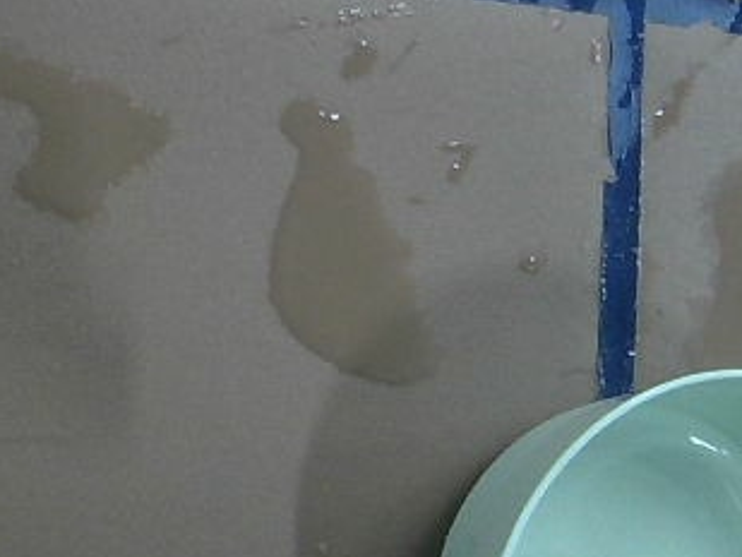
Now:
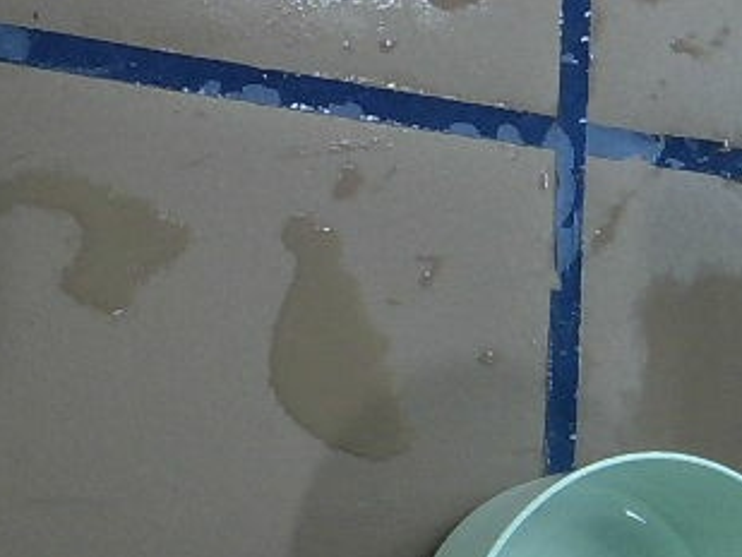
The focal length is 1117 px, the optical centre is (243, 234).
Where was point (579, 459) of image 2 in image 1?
[640, 380]
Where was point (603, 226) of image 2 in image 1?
[667, 106]
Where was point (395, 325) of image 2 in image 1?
[418, 227]
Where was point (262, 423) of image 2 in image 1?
[263, 346]
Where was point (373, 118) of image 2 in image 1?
out of view
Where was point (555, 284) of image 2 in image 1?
[609, 175]
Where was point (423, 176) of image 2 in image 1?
[450, 50]
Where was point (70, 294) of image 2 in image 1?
[28, 198]
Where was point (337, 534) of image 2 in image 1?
[354, 472]
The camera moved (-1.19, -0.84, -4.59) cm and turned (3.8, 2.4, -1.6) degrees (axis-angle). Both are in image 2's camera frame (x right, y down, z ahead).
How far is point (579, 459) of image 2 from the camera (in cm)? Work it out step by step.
Match in image 1: (640, 380)
Lens distortion: small
Corrected for the turn = (640, 380) rotated by (-3.8, -2.4, 1.6) degrees = (587, 464)
Parallax in x = 587 - 579 = 8 px, too small to triangulate
Depth by eye ≈ 32.1 cm
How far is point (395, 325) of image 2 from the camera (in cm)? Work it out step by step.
Match in image 1: (418, 227)
Lens distortion: small
Corrected for the turn = (418, 227) rotated by (-3.8, -2.4, 1.6) degrees = (370, 305)
Parallax in x = 370 - 395 = -25 px
Pixels from centre = 370 - 243 = 127 px
Depth = (focal length · move right - pixels from centre · move ahead) / parallax = (1117 · (-1.19) - 127 · (-4.59)) / (-25) = (-1329.23 - (-582.93)) / (-25) = -746.3 / (-25) = 29.9 cm
